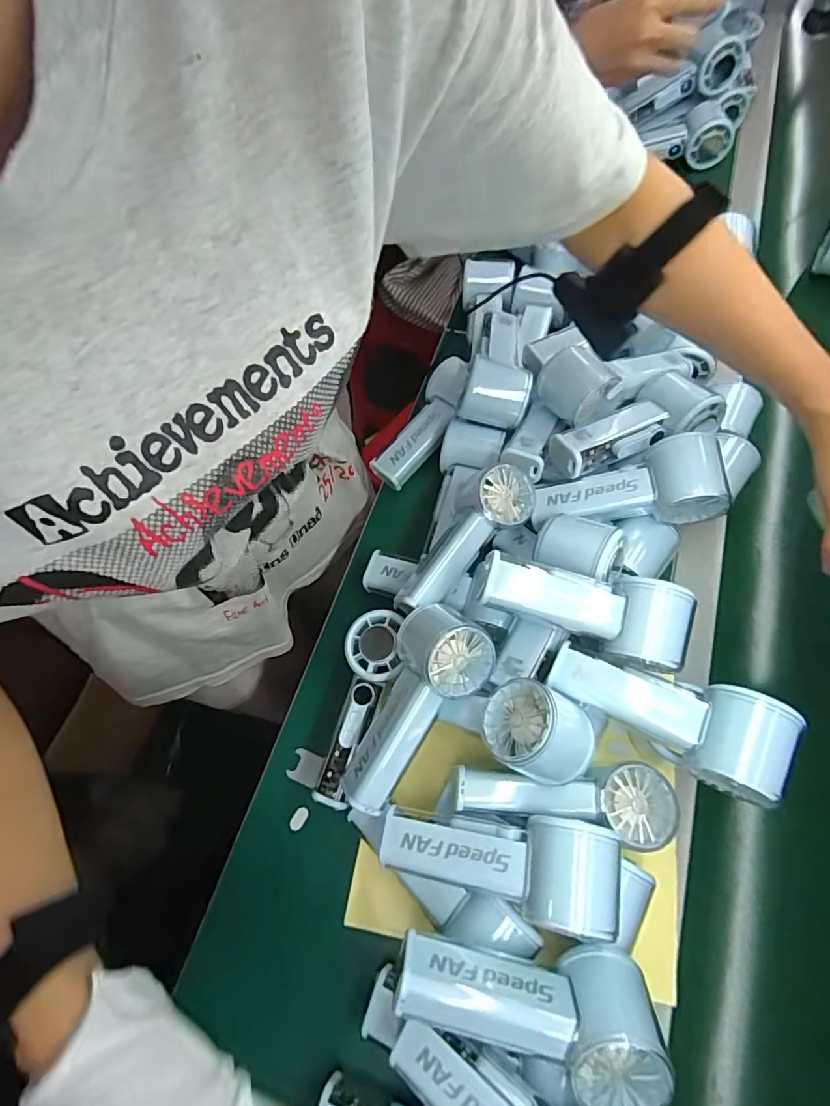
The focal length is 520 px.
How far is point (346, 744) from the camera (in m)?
0.400
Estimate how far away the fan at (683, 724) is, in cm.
35.8
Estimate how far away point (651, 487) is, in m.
0.424
